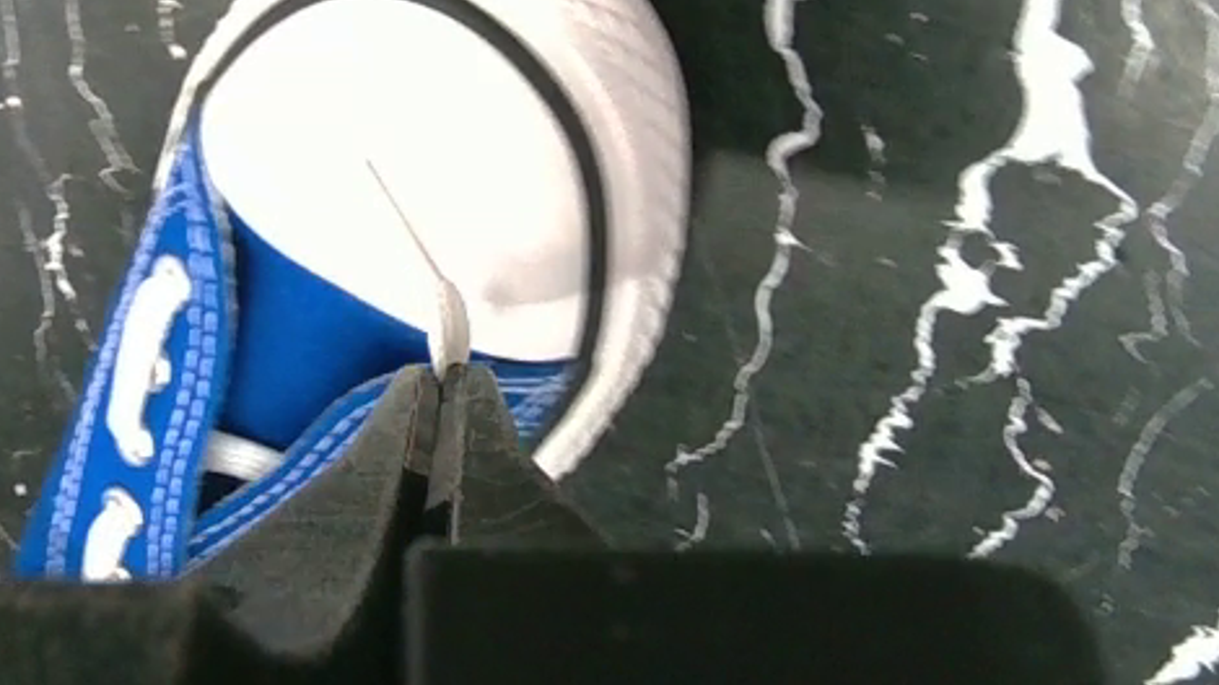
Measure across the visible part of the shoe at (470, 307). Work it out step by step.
Physical span: about 8.3 cm
Opposite edges: (157, 196), (641, 368)
Span in the image = sqrt((641 - 157)^2 + (368 - 196)^2) = 514 px
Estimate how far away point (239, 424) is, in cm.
19.0
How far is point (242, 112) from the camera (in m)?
0.166
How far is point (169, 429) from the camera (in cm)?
18.8
